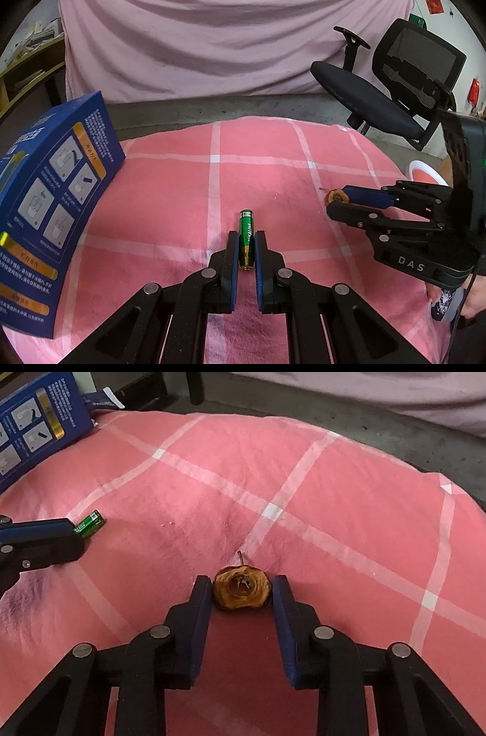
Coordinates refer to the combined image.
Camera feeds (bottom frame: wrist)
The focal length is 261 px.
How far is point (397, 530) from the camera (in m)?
0.131
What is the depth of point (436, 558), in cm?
11.6
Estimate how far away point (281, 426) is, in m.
0.200
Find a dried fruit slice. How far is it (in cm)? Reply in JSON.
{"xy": [240, 587], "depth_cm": 11.7}
